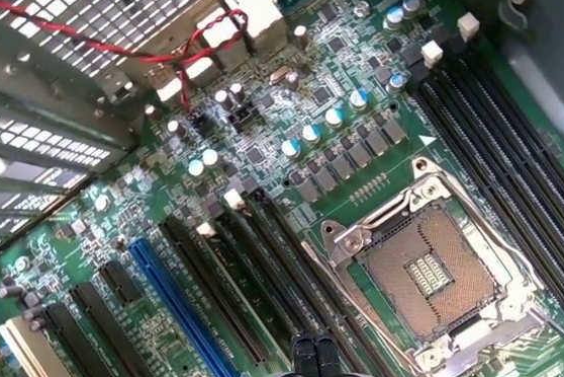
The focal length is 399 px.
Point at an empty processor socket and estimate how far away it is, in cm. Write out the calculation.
Location: (430, 270)
Edges: (396, 229), (464, 320)
Span in pixels = √((464 − 396)² + (320 − 229)²) = 114 px
Physical span ≈ 5.7 cm
Distance from the camera = focal length × physical span / span in pixels = 399 × 5.7 / 114 = 20.0 cm
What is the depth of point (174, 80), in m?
0.20
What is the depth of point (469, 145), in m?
0.20
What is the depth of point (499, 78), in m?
0.20
